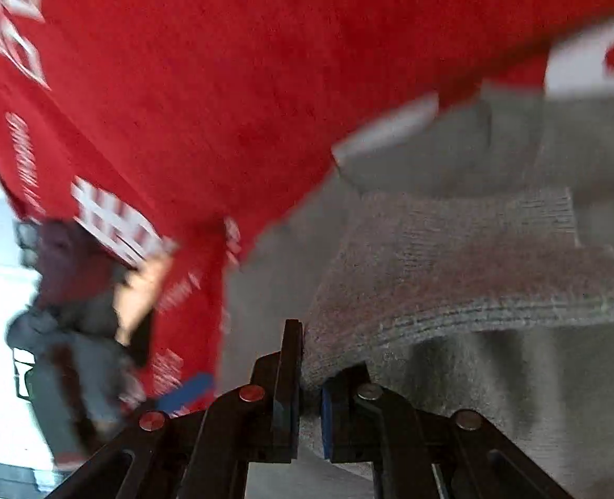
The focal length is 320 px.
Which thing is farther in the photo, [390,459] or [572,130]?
[572,130]

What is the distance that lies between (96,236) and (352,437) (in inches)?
26.16

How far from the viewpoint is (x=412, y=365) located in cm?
11.4

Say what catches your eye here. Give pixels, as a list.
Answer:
- grey garment (577, 415)
- red cover (210, 21)

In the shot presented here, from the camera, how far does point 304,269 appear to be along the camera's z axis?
23.4 centimetres

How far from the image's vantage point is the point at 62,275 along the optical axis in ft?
2.151

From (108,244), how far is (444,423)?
0.688 m

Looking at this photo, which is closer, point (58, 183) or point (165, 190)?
point (165, 190)

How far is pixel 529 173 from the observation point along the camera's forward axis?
0.125m

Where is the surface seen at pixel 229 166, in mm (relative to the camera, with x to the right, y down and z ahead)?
(-65, -69, 259)

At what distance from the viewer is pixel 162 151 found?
243 mm

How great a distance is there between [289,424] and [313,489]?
0.153 meters

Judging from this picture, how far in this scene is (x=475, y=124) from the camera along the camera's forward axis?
0.493 ft

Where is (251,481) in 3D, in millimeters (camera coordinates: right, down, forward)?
(-46, 193, 216)

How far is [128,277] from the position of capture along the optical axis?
0.664 m

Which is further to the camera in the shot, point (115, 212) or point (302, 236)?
point (115, 212)

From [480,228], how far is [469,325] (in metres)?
0.044

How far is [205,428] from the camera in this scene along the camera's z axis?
6.3 centimetres
